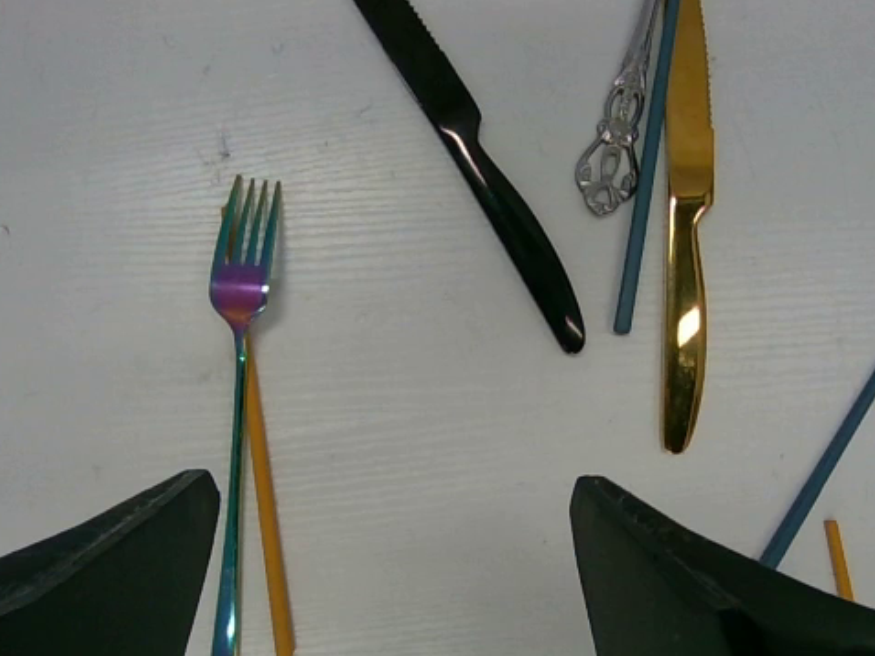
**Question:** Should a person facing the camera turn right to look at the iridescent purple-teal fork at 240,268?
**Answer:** yes

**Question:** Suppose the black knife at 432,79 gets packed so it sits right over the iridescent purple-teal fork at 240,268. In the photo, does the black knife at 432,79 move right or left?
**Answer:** left

